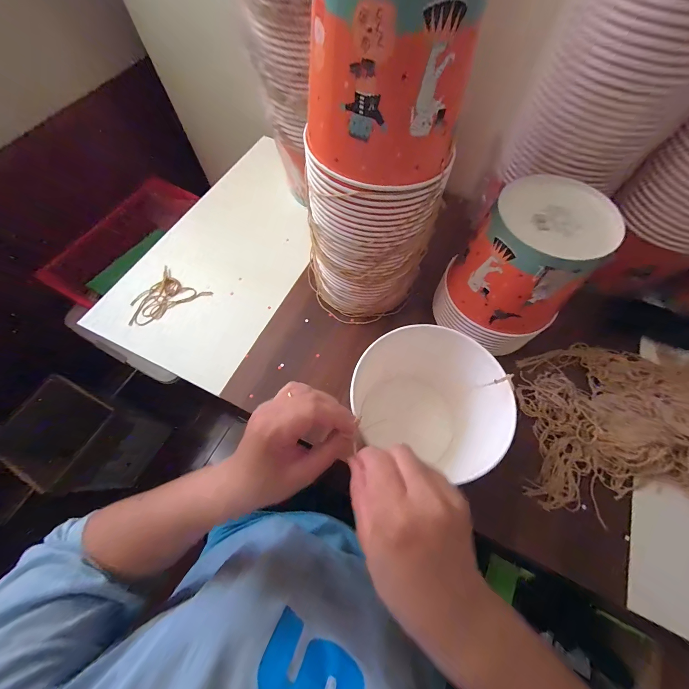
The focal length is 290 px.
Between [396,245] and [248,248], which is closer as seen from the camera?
[396,245]

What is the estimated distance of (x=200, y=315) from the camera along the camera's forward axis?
507 millimetres

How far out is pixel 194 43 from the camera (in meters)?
0.83

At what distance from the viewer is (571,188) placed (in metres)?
0.33

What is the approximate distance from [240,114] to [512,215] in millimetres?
1105

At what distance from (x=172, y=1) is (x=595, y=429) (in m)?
1.30

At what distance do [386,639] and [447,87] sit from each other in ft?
1.55

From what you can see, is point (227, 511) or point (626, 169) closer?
point (227, 511)

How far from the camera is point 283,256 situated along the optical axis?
2.309 feet

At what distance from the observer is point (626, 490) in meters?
0.38

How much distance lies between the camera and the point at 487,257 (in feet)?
1.13

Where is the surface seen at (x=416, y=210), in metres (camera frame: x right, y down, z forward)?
(0.078, -0.146, 0.317)

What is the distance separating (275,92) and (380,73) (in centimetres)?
29.4

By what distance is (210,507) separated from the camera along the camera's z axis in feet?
0.82

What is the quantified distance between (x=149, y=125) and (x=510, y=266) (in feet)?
3.97

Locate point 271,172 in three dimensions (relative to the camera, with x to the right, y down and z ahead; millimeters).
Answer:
(-165, -386, 655)

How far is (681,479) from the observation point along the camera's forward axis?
0.37 m

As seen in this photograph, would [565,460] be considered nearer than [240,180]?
Yes

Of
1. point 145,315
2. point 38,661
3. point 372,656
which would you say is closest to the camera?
point 38,661

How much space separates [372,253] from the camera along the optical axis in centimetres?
36.4

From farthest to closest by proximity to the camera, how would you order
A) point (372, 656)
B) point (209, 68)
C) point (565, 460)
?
point (209, 68)
point (565, 460)
point (372, 656)

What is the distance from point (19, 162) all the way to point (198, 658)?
1035 mm

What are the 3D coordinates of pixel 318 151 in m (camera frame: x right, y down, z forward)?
(-0.026, -0.196, 0.296)
